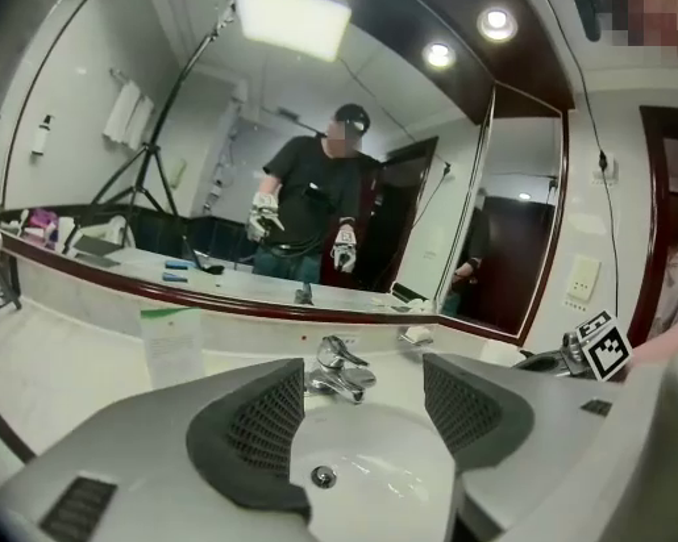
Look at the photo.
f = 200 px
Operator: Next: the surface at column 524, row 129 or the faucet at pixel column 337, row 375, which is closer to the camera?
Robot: faucet at pixel column 337, row 375
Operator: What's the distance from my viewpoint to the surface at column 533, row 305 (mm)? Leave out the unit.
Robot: 540
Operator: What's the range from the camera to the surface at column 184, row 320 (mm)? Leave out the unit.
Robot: 272
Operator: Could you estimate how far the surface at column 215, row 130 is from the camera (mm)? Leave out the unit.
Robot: 1275
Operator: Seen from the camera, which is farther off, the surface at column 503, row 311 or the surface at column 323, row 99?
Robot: surface at column 323, row 99
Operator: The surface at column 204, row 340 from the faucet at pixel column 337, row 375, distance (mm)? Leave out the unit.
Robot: 281
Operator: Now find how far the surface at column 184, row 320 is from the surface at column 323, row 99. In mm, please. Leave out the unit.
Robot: 1830
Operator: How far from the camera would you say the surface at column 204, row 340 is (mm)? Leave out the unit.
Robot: 373
